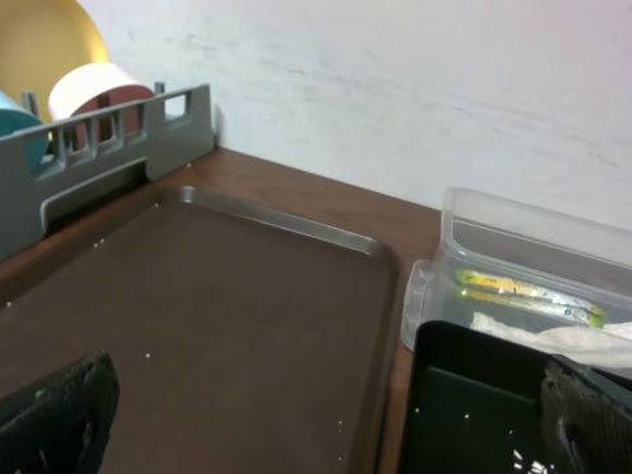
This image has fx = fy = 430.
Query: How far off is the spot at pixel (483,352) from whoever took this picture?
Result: 32.4 centimeters
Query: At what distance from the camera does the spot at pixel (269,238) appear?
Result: 46.3 centimeters
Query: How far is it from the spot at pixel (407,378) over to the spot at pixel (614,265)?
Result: 25.4 centimeters
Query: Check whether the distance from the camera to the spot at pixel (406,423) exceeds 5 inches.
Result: Yes
